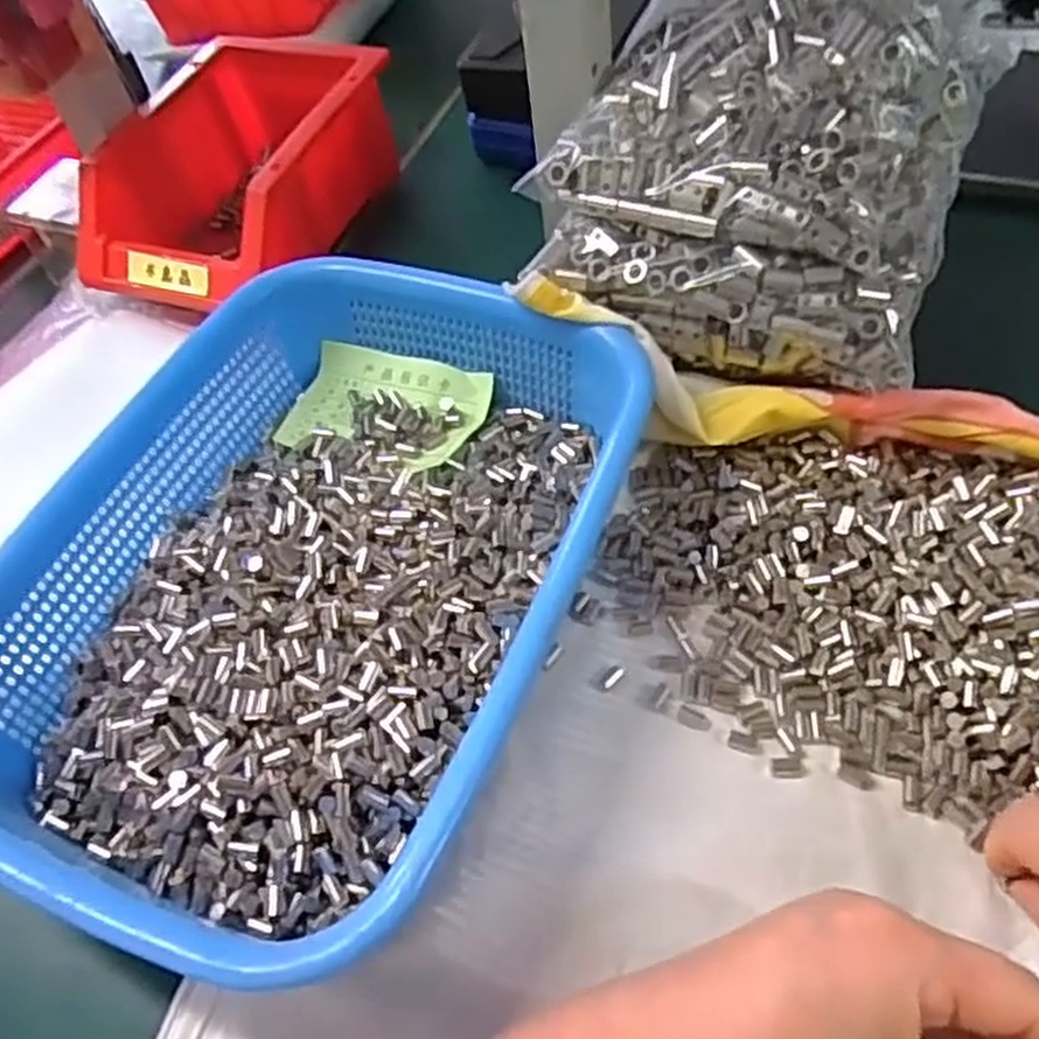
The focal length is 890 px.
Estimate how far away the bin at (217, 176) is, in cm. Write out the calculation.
Edges: (79, 174), (397, 174)
Actual size ~ 18.5 cm
Apparent size = 397 - 79 = 318 px
Distance = focal length * actual size / apparent size = 890 * 18.5 / 318 = 51.8 cm
